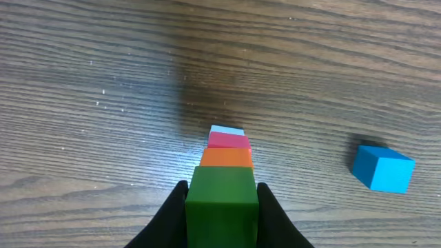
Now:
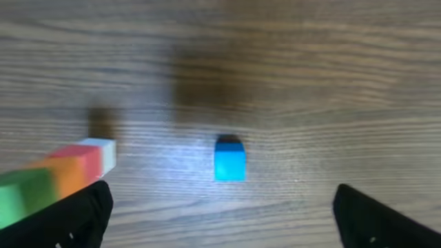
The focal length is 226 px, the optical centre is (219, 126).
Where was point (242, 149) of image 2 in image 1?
[406, 157]
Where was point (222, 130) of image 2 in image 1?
[370, 131]
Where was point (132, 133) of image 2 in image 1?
[267, 124]
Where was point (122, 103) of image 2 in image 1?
[262, 89]
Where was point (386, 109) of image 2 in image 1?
out of view
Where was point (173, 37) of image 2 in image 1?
[340, 16]
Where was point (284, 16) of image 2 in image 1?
out of view
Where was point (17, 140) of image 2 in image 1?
[132, 120]
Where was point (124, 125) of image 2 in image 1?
[259, 114]
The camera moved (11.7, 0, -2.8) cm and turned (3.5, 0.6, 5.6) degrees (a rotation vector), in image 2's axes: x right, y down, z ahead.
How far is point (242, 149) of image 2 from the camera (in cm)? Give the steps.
Match in image 1: (406, 157)
Lens distortion: small
Without the rotation = (406, 157) rotated by (-3.5, -0.6, -5.6) degrees = (406, 152)
Parallax in x = 406 - 242 = 164 px
Pixels from centre = 406 - 219 = 187 px
Depth = (focal length * move right - pixels from centre * move ahead) / parallax = (226 * 11.7 - 187 * (-2.8)) / 164 = (2644.2 - (-523.6)) / 164 = 3167.8 / 164 = 19.3 cm
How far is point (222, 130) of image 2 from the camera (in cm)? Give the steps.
Match in image 1: (370, 131)
Lens distortion: small
Without the rotation = (370, 131) rotated by (-3.5, -0.6, -5.6) degrees = (367, 130)
Parallax in x = 367 - 222 = 145 px
Pixels from centre = 367 - 219 = 148 px
Depth = (focal length * move right - pixels from centre * move ahead) / parallax = (226 * 11.7 - 148 * (-2.8)) / 145 = (2644.2 - (-414.4)) / 145 = 3058.6 / 145 = 21.1 cm
